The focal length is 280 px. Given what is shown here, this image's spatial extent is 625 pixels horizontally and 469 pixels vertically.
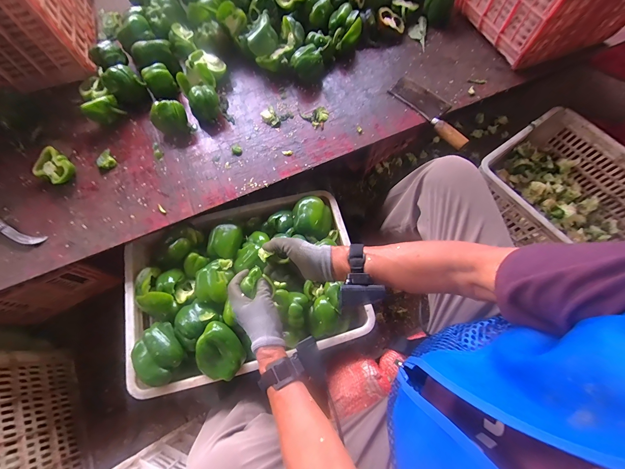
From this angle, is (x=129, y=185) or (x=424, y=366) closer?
(x=424, y=366)

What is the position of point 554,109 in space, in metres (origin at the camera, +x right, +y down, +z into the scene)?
(0.694, -0.357, 0.789)

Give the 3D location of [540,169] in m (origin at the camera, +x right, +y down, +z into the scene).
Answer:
(0.698, -0.200, 0.844)

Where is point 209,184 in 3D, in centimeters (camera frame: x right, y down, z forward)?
(-24.0, -11.6, 64.1)

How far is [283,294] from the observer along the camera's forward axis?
58.1 cm

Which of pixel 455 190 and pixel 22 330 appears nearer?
pixel 455 190

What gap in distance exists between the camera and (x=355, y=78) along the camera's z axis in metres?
0.770

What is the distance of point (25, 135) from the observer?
0.696 meters

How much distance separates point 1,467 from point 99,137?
29.43 inches

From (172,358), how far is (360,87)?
31.15 inches

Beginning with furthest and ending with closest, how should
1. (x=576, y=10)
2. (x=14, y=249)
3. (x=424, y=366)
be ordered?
(x=576, y=10) > (x=14, y=249) > (x=424, y=366)

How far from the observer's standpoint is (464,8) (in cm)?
80.9

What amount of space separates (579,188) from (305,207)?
34.57 inches

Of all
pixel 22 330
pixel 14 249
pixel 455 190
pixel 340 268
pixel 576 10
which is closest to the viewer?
pixel 340 268

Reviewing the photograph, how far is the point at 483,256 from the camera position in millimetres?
359

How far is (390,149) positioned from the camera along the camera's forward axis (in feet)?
3.330

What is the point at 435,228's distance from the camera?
54.1 centimetres

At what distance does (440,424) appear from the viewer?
22.6 cm

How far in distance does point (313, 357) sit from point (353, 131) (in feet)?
1.768

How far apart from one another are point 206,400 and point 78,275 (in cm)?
48.8

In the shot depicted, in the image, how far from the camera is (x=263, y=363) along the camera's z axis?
0.399 metres

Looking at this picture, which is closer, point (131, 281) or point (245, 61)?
point (131, 281)

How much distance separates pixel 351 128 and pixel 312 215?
0.825ft
